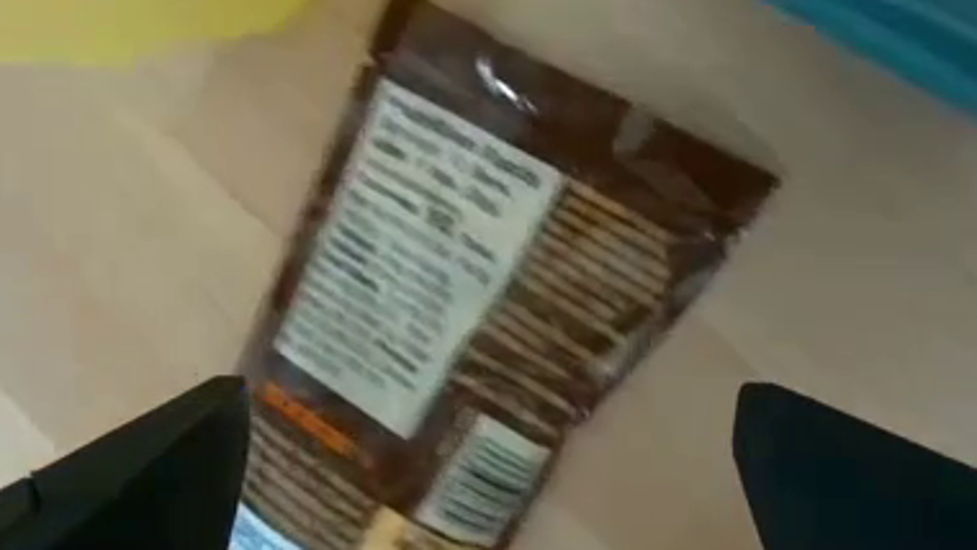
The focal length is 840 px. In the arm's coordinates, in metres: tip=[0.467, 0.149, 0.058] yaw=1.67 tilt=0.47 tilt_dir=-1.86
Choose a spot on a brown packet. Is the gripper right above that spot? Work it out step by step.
Brown packet: at (466, 337)
Spot straight below the gripper: (592, 322)
Gap right in the picture ≈ -0.025 m
Gap up in the picture ≈ -0.005 m
Picture right, in the arm's axes = (cos(yaw), sin(yaw)) = (cos(1.67), sin(1.67)) = (-0.099, 0.995)
Picture up, in the arm's axes = (-sin(yaw), cos(yaw)) = (-0.995, -0.099)
Move = gap right × picture right + gap up × picture up = -0.025 × (-0.099, 0.995) + (-0.005) × (-0.995, -0.099) = (0.007, -0.024) m
Target = tip + move = (0.467, 0.149) + (0.007, -0.024) = (0.474, 0.125) m
Length of the move = √(0.007² + (-0.024)²) = 0.025 m
Lined up (within 0.02 m)? 0.025 ≥ 0.02, so no
